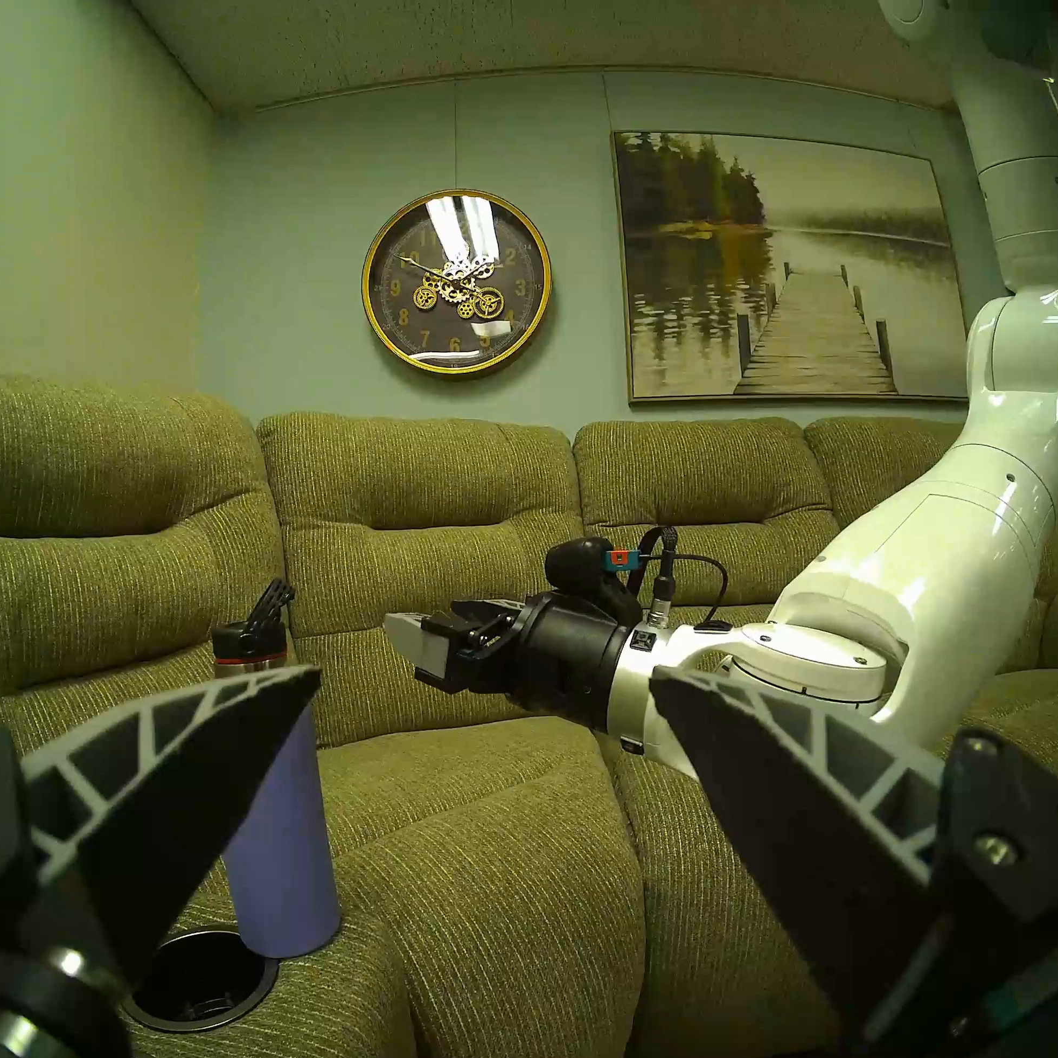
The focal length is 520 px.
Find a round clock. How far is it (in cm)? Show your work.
Position in the image: (457, 269)
Opposite edges: (392, 350), (522, 213)
Size in the image = sqrt((522 - 392)^2 + (350 - 213)^2) = 189 px
Actual size ≈ 58.4 cm
Depth = focal length * actual size / size in the image = 520 * 58.4 / 189 = 160.7 cm
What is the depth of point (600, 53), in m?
1.522
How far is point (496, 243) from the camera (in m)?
1.583
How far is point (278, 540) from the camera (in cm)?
96.6
